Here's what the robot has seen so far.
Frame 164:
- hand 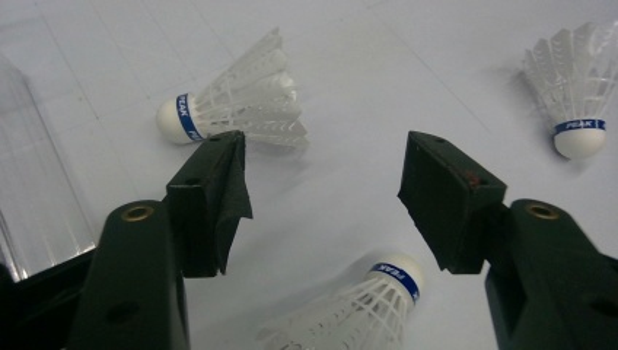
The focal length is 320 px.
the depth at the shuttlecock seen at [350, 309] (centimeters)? 12.7 cm
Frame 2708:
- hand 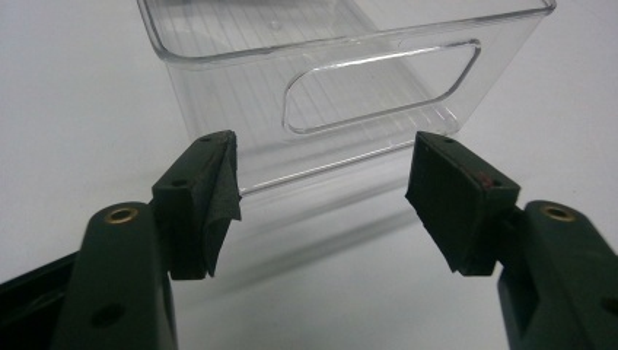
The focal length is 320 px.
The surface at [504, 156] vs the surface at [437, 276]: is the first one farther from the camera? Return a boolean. True
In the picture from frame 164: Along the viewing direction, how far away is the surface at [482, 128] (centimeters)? 22.1 cm
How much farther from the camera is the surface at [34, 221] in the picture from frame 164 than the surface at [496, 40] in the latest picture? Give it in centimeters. 2.6 cm
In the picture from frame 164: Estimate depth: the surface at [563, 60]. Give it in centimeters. 20.4 cm
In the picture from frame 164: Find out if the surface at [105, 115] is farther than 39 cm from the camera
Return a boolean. False
